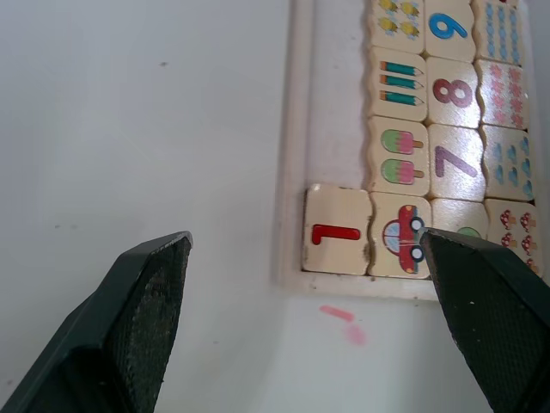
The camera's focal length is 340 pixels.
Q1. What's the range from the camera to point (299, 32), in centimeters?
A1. 16.2 cm

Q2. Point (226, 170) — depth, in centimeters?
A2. 14.4 cm

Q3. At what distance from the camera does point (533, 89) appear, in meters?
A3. 0.177 m

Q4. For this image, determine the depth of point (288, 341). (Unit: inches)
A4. 5.3 in

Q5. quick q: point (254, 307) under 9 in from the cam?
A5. yes

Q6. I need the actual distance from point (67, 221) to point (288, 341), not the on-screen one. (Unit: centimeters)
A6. 9.8 cm

